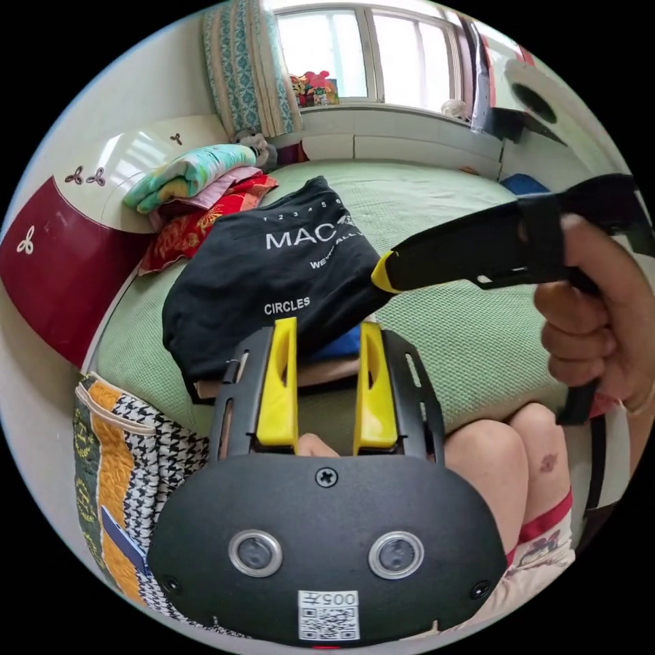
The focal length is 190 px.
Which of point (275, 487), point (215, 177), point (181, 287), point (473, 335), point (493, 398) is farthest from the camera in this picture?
point (215, 177)

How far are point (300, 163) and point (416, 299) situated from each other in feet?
4.693

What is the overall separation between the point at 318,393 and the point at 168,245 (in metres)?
0.661

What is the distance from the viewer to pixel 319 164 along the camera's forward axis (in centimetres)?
99.4

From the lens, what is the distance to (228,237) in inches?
10.03

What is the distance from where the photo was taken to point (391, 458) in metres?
0.051

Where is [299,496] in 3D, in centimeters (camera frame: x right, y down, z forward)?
(-0.9, 4.7, 4.2)

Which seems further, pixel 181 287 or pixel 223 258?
pixel 223 258

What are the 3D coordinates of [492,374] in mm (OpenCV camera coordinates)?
(258, 69, 233)

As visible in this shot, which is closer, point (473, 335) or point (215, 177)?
point (473, 335)

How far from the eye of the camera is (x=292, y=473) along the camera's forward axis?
1.85 inches

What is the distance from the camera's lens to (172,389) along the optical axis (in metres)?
0.252

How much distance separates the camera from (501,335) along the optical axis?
0.258m

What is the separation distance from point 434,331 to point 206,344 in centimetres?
31.7

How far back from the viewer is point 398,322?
29.5 centimetres

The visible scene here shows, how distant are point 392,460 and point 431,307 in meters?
0.308

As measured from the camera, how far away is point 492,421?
0.207 meters

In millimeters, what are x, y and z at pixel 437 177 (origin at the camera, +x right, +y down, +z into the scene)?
(620, -891, 778)

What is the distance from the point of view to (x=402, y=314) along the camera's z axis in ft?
0.985

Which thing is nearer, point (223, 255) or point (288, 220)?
point (223, 255)

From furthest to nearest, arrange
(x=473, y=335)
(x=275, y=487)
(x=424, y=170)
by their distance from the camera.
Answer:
(x=424, y=170), (x=473, y=335), (x=275, y=487)

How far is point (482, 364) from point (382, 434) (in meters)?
0.285

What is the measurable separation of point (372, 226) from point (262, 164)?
3.525 feet
